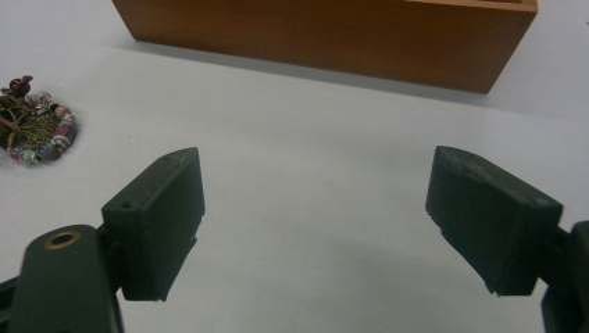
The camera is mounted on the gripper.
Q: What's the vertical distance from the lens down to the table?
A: about 5.3 in
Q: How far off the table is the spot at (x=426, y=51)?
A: about 1.0 in
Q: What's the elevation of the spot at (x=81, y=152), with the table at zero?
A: about 0.0 in
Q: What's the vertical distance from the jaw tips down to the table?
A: about 1.5 in
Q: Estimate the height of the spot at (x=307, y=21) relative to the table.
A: about 1.3 in
